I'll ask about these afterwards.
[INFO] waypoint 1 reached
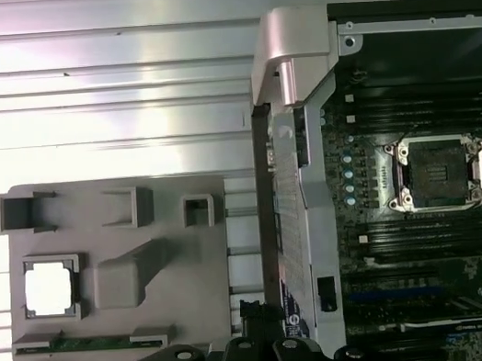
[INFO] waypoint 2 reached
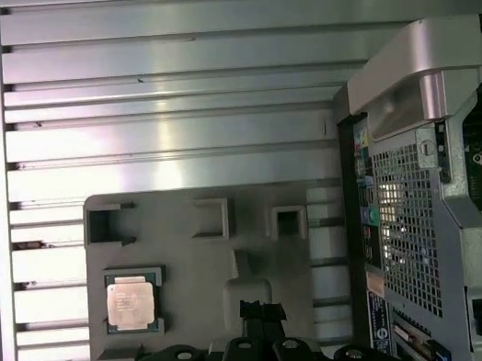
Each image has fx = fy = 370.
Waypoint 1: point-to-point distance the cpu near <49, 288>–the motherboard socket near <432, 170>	39.2 cm
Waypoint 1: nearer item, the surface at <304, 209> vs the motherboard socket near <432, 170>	the surface at <304, 209>
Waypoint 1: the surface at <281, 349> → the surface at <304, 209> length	10.2 cm
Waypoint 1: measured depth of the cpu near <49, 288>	34.6 cm
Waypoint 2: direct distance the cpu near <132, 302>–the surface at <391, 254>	23.1 cm
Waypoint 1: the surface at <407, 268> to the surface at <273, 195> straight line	15.1 cm
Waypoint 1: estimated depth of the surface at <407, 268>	35.7 cm
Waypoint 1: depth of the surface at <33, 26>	37.5 cm
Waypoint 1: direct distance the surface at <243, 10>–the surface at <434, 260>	32.1 cm
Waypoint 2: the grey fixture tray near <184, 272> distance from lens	35.3 cm
